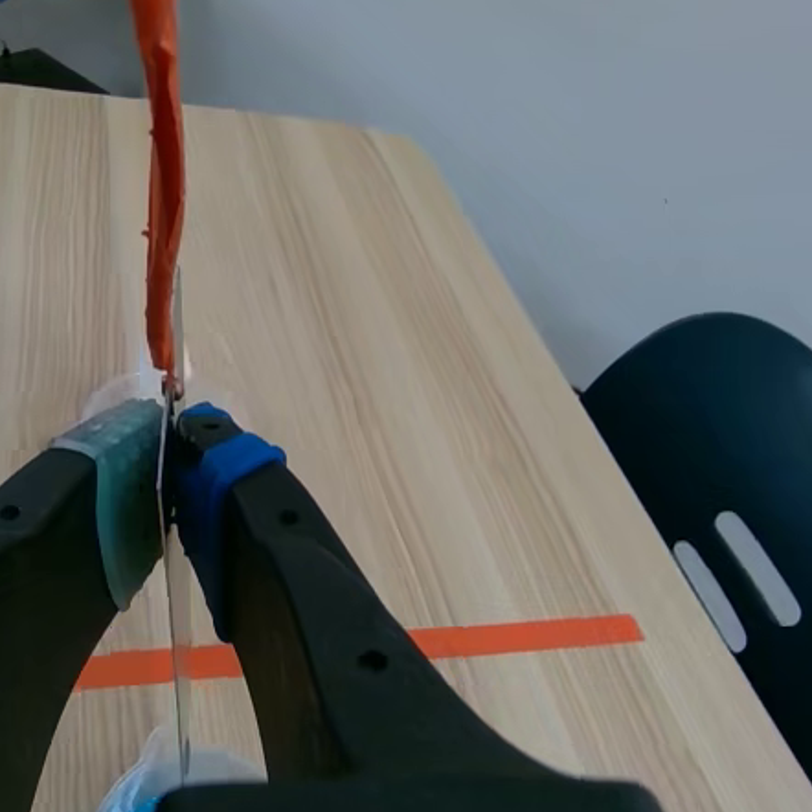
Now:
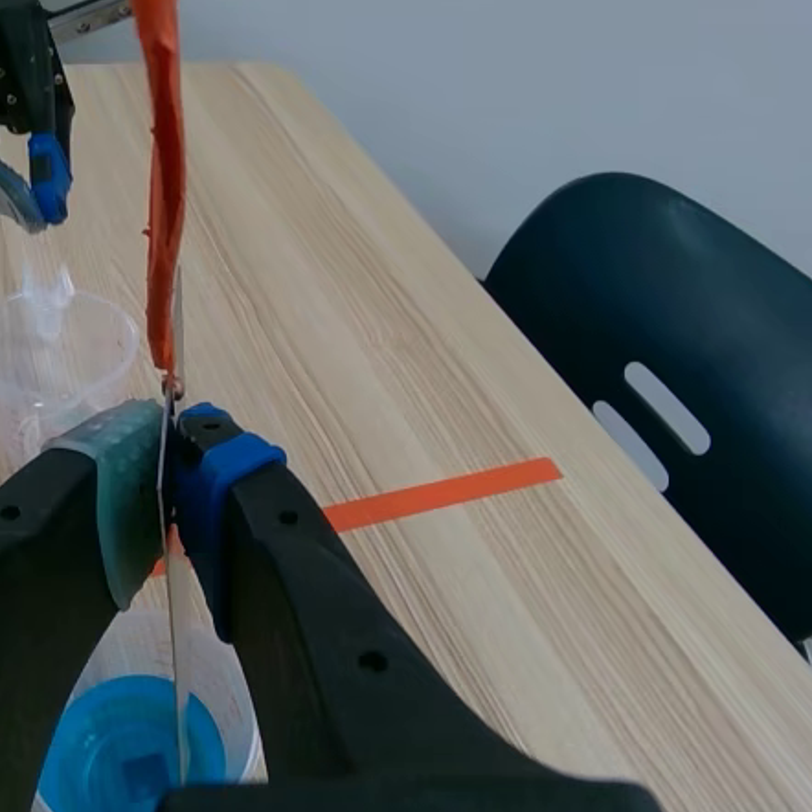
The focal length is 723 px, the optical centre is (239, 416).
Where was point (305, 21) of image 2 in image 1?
[441, 90]
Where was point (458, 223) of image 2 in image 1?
[559, 315]
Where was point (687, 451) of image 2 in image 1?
[773, 619]
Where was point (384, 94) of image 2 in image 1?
[508, 175]
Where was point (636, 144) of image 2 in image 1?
[764, 273]
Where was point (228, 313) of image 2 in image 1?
[328, 401]
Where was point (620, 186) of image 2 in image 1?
[747, 331]
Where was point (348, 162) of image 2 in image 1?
[466, 253]
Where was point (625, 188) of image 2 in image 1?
[753, 334]
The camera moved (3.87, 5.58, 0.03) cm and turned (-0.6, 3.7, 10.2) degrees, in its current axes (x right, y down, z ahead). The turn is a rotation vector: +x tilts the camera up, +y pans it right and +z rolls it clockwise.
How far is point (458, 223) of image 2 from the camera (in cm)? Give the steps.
Match in image 1: (559, 315)
Lens distortion: small
Without the rotation = (559, 315) rotated by (0.6, -3.7, -10.2) degrees = (483, 260)
Shift in y = 260 − 223 = 37 px
Pixels from centre = 260 − 416 = -156 px
Depth = (focal length × move down − pixels from centre × move ahead) ÷ shift = (723 × 5.58 − (-156) × 0.03) ÷ 37 = (4034.34 − (-4.68)) ÷ 37 = 4039.02 ÷ 37 = 109.2 cm
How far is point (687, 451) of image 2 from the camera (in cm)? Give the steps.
Match in image 1: (773, 619)
Lens distortion: too large to triangulate
Depth ≈ 64.0 cm
